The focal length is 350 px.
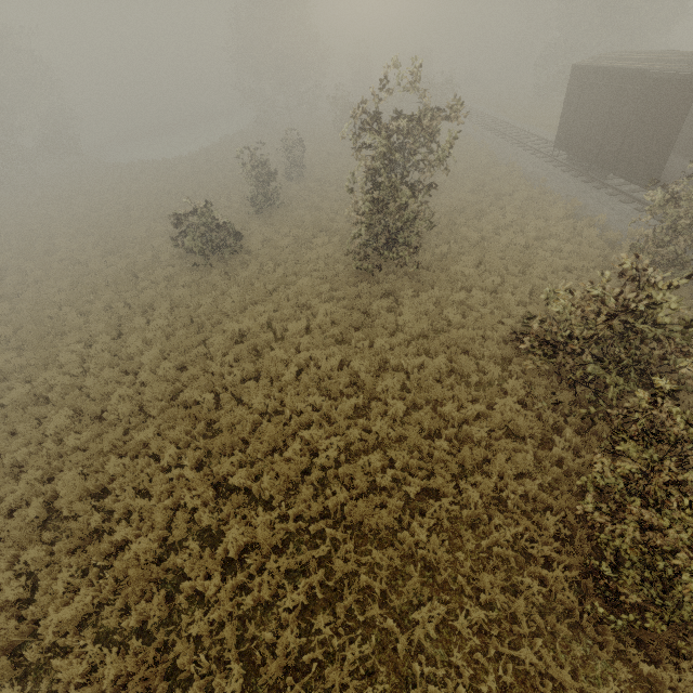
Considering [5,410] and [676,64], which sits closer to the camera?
[5,410]

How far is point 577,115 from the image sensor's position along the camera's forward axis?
17.3 metres

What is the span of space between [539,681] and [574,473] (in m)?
3.87

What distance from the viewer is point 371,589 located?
6.51m

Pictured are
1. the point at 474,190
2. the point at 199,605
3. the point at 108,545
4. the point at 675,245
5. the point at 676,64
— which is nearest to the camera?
the point at 199,605

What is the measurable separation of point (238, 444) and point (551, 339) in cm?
921

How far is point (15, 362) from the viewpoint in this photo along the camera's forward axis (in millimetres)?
12672

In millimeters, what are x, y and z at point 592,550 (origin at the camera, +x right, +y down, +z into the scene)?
(4629, 3836, 6512)

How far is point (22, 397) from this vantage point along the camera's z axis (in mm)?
11297

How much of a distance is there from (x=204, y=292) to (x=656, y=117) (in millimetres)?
19200

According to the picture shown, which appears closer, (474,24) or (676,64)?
(676,64)

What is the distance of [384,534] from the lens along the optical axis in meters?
7.20

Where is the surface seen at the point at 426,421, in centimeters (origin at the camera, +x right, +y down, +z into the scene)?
(198, 187, 860)

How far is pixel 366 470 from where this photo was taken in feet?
26.1

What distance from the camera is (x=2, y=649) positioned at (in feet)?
21.0

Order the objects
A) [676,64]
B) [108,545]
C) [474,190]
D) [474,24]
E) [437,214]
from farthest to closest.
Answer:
[474,24], [474,190], [437,214], [676,64], [108,545]

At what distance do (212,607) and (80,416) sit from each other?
7.90m

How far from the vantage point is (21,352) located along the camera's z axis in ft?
45.4

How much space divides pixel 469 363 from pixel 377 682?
7.08m

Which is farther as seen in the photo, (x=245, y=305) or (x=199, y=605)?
(x=245, y=305)

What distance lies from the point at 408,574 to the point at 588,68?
72.4ft

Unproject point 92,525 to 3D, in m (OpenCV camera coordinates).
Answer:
(-5.74, 4.05, 7.83)
